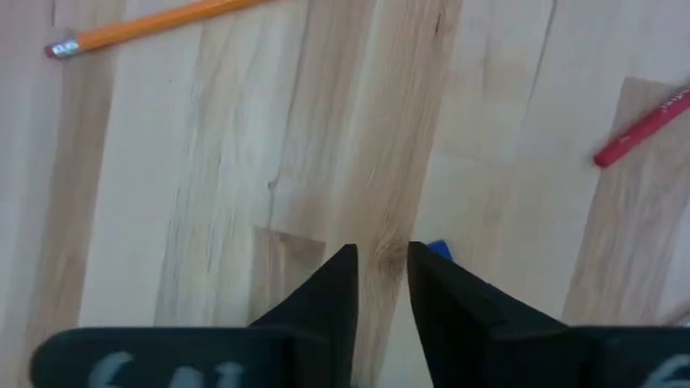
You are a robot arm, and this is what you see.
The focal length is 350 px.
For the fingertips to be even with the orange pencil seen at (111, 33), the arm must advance 10.3cm.
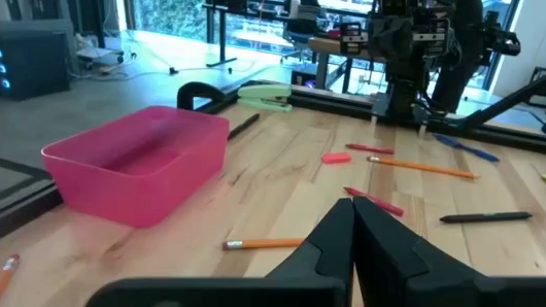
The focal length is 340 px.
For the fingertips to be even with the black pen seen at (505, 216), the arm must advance 29.4cm.
